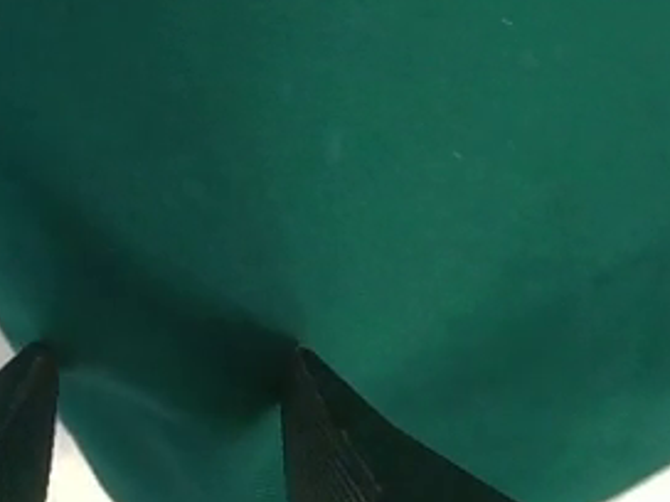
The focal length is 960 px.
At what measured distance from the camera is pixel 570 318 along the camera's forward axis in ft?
0.750

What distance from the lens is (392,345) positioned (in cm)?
19.3

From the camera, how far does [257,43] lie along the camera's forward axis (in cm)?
14.3

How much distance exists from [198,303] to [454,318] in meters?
0.061

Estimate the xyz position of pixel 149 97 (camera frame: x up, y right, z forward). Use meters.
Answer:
(0.023, -0.028, 0.140)

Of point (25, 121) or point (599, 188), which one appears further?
point (599, 188)

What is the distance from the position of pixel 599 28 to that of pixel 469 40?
0.092 ft

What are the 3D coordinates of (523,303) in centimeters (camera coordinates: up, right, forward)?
(-1.1, 3.9, 21.4)

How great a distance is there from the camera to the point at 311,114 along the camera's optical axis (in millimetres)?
154

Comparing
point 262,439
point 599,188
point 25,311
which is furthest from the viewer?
point 599,188

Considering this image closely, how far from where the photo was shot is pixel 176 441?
0.174 m

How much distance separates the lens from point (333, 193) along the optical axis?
16.4 cm

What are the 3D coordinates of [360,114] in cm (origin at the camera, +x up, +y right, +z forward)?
(2.2, 0.4, 15.9)

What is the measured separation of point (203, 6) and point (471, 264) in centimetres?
8.3

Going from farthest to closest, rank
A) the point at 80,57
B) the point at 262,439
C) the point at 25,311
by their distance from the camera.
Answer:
the point at 262,439 > the point at 25,311 > the point at 80,57

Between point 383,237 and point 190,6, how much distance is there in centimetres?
5.9

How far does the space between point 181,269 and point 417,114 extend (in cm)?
4.7

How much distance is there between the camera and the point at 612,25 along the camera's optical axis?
17.8 centimetres

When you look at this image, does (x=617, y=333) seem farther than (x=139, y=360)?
Yes

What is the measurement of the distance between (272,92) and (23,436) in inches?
2.54

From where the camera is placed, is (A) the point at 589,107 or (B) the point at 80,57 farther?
(A) the point at 589,107

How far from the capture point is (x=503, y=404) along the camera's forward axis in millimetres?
232

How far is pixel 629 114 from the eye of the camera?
19.6cm
